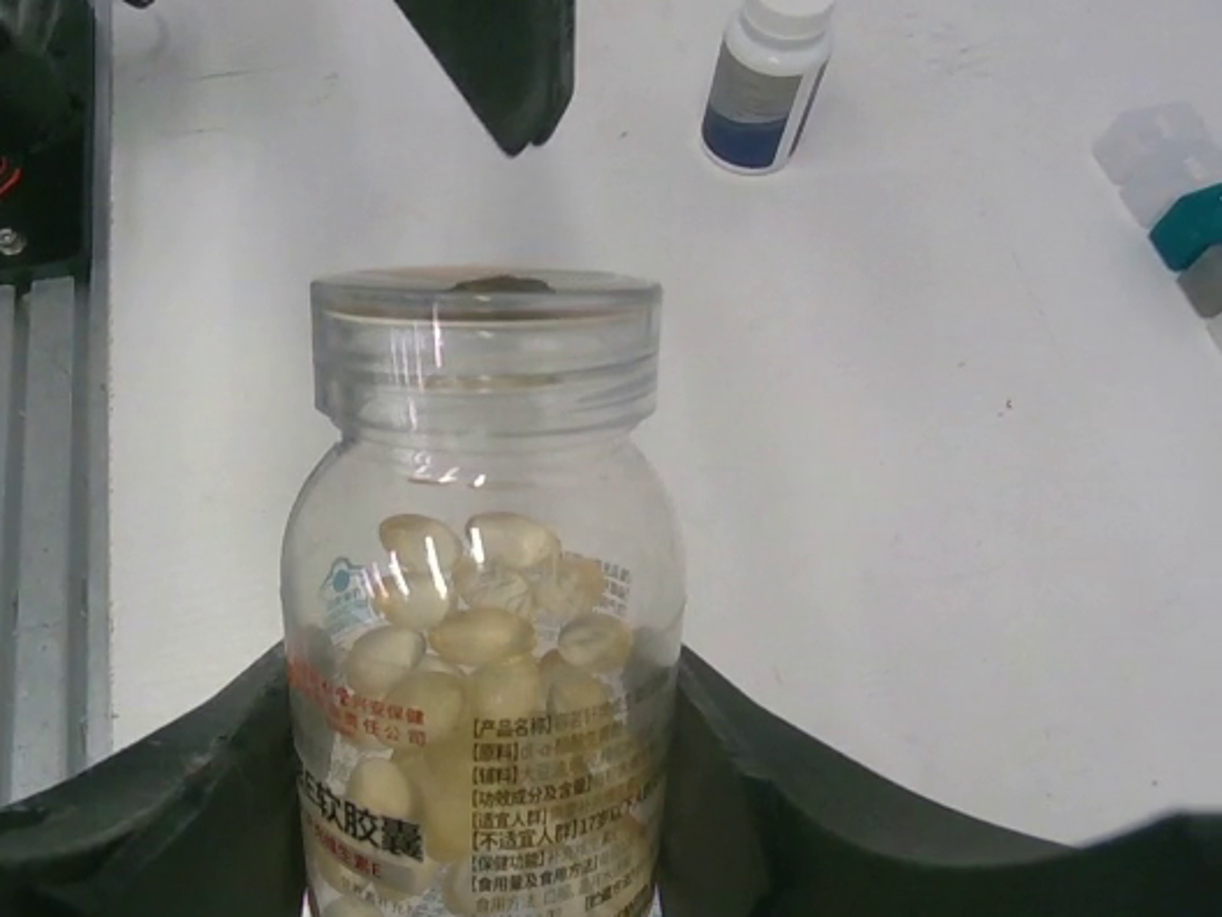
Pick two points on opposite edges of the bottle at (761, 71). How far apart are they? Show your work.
Physical size ≈ 4.9 cm
Edges: (718, 61), (819, 86)
Size in pixels = √((819 − 718)² + (86 − 61)²) = 104 px
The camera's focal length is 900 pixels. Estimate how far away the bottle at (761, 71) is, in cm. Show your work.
Distance from the camera = focal length × physical size / size in pixels = 900 × 4.9 / 104 = 42.4 cm
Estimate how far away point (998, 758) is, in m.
0.348
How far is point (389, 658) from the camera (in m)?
0.095
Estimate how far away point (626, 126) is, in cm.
48.0
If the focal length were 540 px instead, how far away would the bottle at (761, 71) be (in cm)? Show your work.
Distance from the camera = focal length × physical size / size in pixels = 540 × 4.9 / 104 = 25.4 cm
